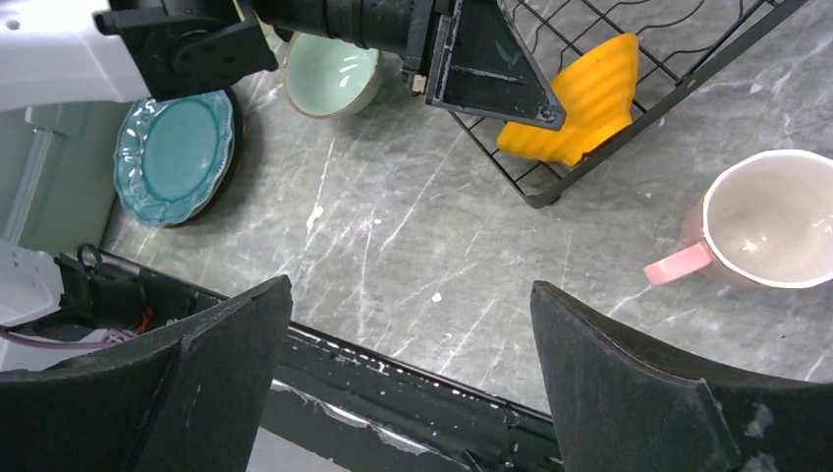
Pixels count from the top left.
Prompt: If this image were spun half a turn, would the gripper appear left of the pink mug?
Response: no

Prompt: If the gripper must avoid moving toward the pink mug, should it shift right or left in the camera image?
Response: left

